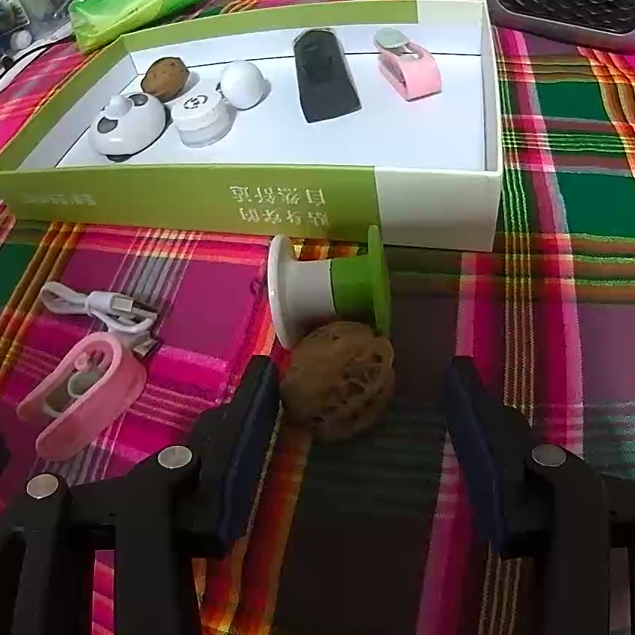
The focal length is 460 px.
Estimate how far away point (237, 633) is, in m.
0.09
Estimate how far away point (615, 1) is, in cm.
20.4
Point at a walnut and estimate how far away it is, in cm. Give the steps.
Location: (341, 379)
Endpoints: (282, 381), (394, 381)
Apparent size = 394 - 282 = 112 px
Physical size ≈ 2.8 cm
Distance = focal length * physical size / apparent size = 460 * 2.8 / 112 = 11.5 cm
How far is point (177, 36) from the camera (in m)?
0.26
